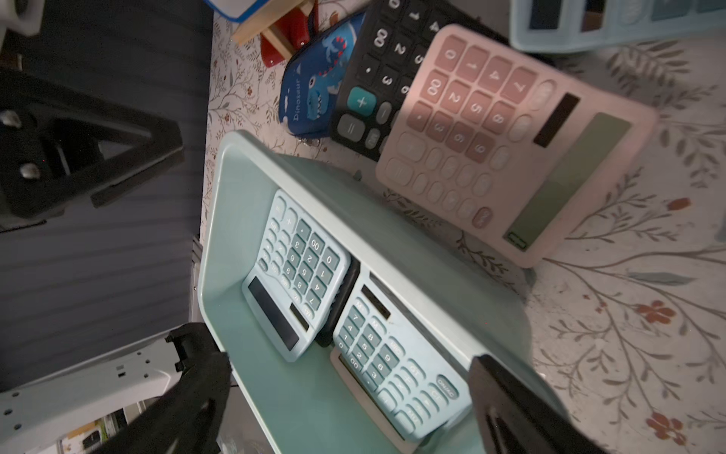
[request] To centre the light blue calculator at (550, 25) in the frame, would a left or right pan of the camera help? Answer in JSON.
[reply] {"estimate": "right"}
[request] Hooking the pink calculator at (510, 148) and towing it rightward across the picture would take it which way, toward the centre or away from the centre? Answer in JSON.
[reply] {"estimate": "away from the centre"}
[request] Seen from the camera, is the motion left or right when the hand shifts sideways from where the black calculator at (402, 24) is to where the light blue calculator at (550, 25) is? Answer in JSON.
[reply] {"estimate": "right"}
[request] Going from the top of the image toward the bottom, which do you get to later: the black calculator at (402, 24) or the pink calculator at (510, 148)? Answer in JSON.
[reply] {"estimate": "the pink calculator"}
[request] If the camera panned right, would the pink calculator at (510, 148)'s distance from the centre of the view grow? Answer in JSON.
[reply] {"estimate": "no"}
